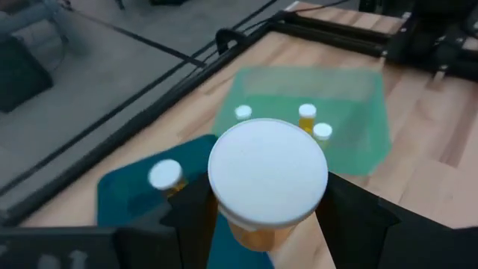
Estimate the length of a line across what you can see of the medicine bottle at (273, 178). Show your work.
Physical span ≈ 4.3 cm
Opposite edges: (209, 182), (327, 176)
Span in pixels = √((327 − 209)² + (182 − 176)²) = 118 px
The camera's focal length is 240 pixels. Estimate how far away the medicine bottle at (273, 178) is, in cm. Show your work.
Distance from the camera = focal length × physical span ÷ span in pixels = 240 × 4.3 ÷ 118 = 8.7 cm
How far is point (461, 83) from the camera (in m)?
0.463
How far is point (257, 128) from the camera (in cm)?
10.0
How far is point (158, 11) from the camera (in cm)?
321.0
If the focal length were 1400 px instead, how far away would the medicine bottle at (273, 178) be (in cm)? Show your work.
Distance from the camera = focal length × physical span ÷ span in pixels = 1400 × 4.3 ÷ 118 = 51.0 cm
